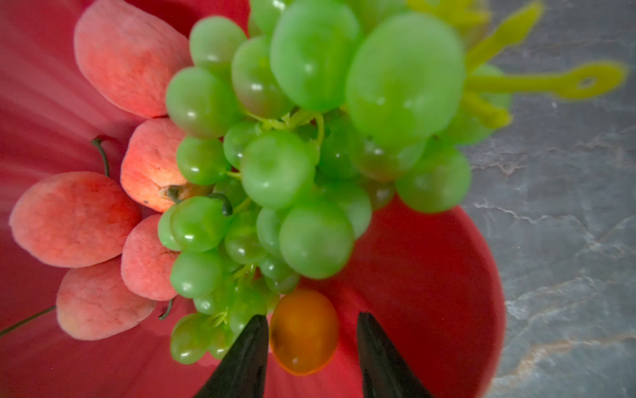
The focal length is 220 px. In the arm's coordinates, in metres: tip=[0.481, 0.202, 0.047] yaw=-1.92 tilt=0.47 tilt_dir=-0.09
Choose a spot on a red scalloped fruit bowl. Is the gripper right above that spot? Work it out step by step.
Red scalloped fruit bowl: pixel (420, 275)
Where the gripper would land: (319, 295)
Error right in the picture ≈ 0.043 m
Error up in the picture ≈ 0.023 m
Picture right, in the arm's axes = (cos(yaw), sin(yaw)) = (cos(-1.92), sin(-1.92)) = (-0.342, -0.940)
Picture up, in the arm's axes = (-sin(yaw), cos(yaw)) = (0.940, -0.342)
Move = error right · picture right + error up · picture up = 0.043 · (-0.342, -0.940) + 0.023 · (0.940, -0.342) = (0.007, -0.048) m
New position = tip + move = (0.481, 0.202) + (0.007, -0.048) = (0.488, 0.154) m
Length of the move = √(0.007² + (-0.048)²) = 0.049 m
Lined up (within 0.02 m)? 0.049 ≥ 0.02, so no
